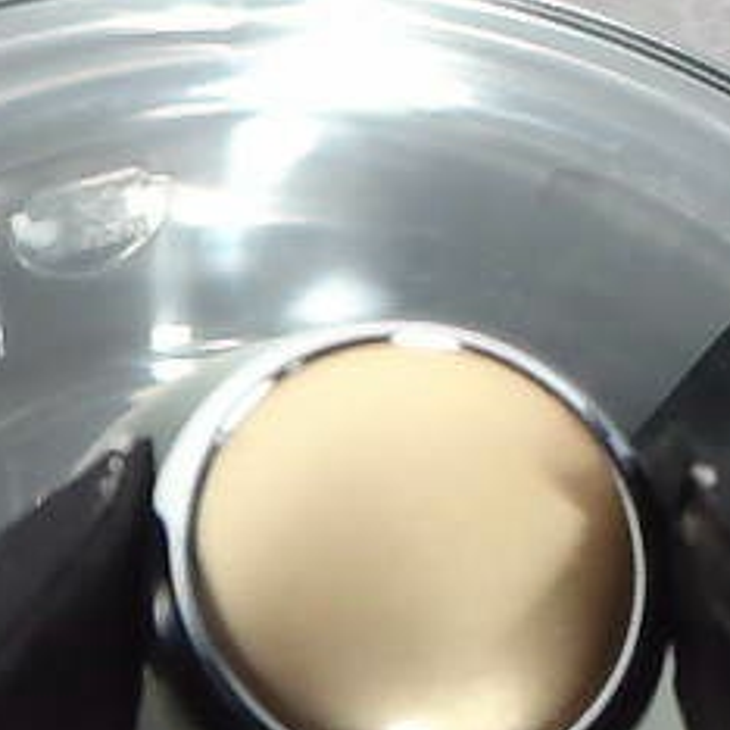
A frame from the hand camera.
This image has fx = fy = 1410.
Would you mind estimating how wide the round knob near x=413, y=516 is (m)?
0.037 m.

